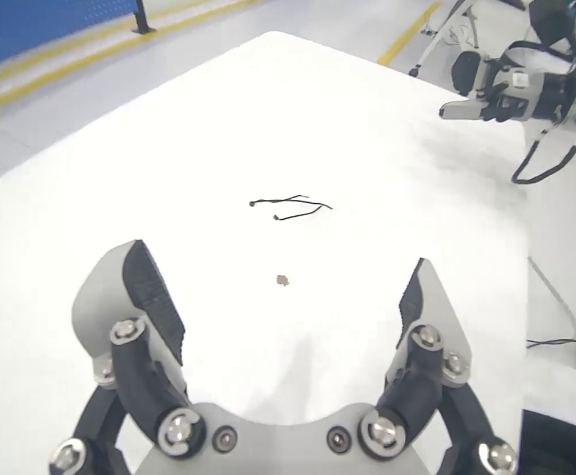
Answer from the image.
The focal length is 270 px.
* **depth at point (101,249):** 0.26 meters
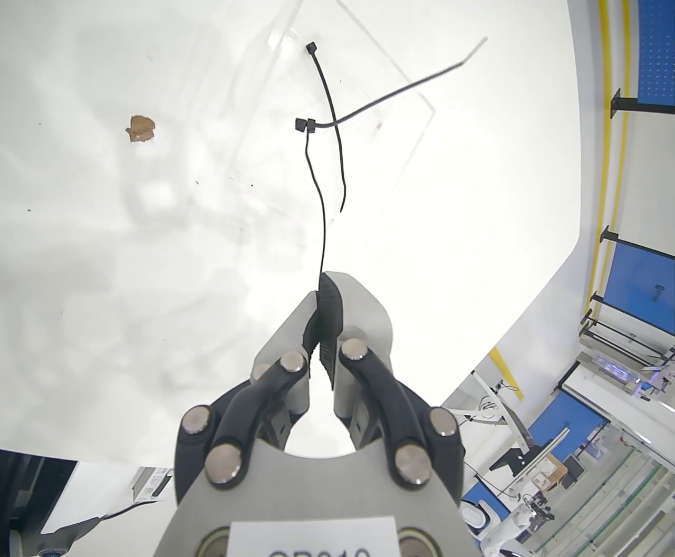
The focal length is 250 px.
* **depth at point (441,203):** 0.26 meters
